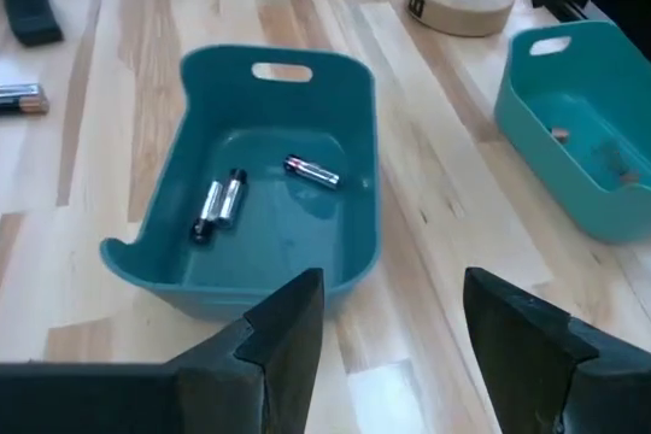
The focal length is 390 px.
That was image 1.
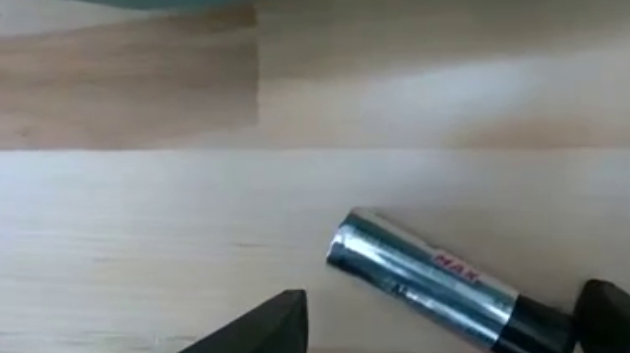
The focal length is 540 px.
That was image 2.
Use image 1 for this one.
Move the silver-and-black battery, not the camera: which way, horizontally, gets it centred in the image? right
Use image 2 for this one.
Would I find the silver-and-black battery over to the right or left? right
